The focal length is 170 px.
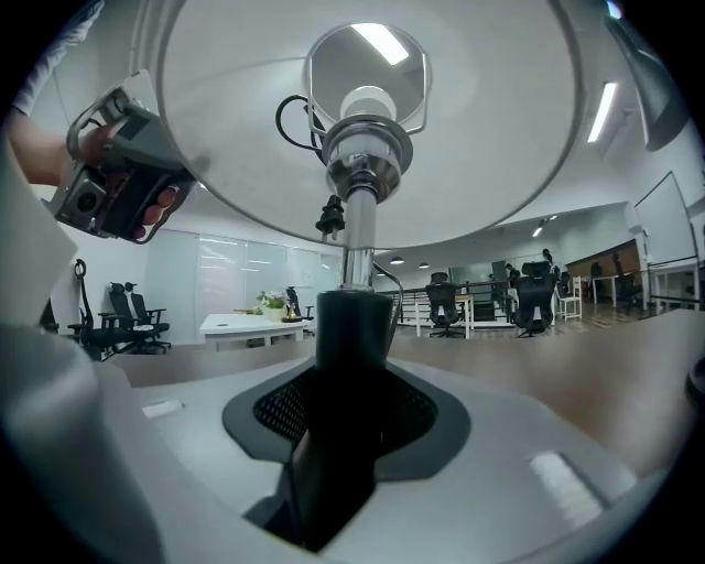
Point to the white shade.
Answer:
[501, 144]

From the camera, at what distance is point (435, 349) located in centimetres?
36.0

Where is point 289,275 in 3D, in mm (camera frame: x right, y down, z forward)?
(-1633, -22, 4198)

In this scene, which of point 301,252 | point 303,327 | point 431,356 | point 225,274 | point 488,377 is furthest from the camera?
point 301,252

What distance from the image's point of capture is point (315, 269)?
4827 millimetres

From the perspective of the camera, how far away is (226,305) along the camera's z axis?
2998 mm

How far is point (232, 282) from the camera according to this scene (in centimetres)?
316.9

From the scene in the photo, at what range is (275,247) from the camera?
404.2cm

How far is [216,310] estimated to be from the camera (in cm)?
284.7

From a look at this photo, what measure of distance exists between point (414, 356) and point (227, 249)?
13.510 feet

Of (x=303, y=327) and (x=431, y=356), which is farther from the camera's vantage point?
(x=303, y=327)

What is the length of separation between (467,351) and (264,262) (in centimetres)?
421.7

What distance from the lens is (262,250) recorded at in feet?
12.373

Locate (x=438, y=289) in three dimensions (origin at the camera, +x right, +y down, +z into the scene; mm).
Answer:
(1344, 191, 2388)

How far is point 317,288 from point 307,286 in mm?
327

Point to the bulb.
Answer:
(366, 105)

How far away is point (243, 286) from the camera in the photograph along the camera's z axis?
3330 millimetres

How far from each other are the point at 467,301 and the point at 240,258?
15.023 feet

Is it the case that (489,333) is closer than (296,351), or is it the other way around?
(296,351)
